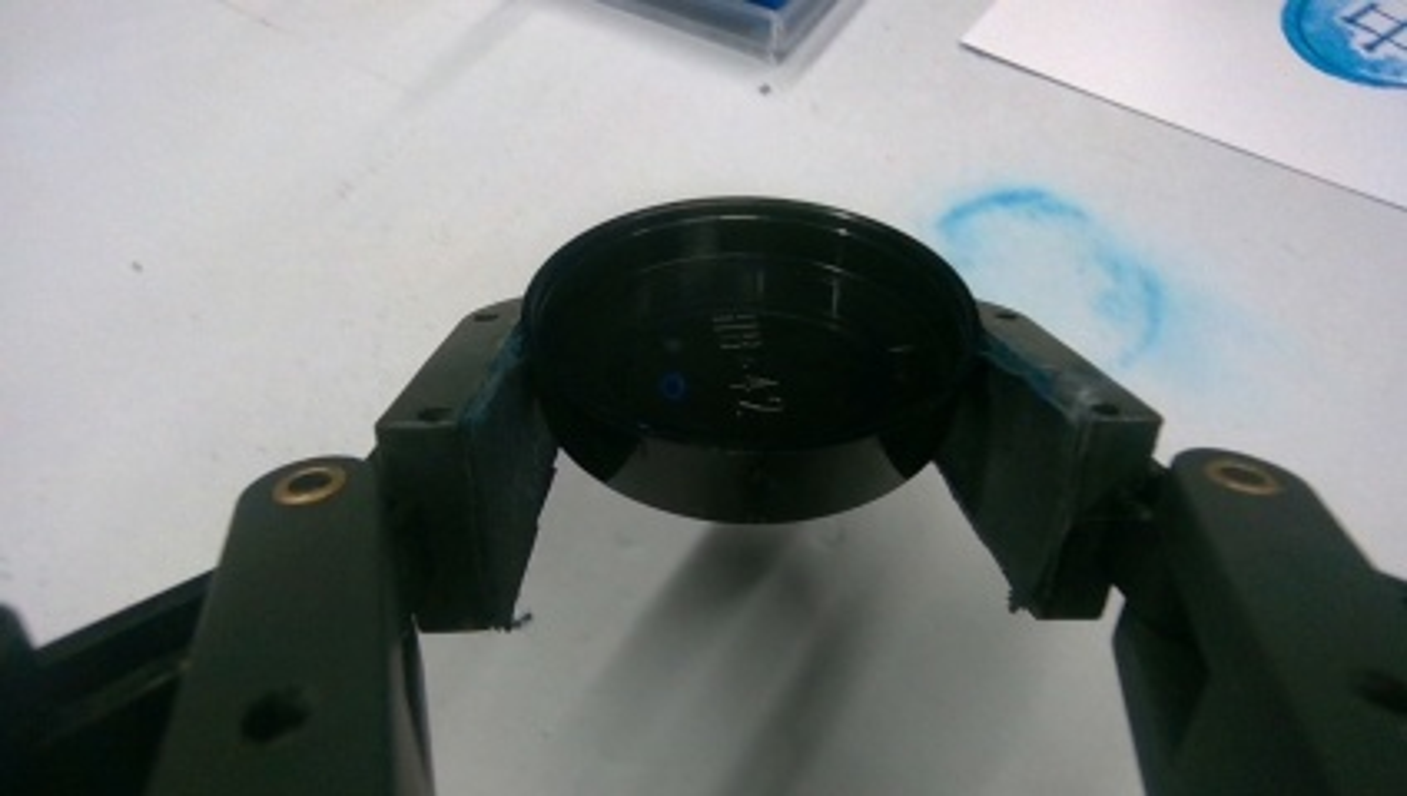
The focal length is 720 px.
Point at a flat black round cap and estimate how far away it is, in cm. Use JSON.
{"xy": [751, 356], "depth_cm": 9.4}
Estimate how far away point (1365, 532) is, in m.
0.12
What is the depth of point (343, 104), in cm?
20.3
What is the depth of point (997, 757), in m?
0.11
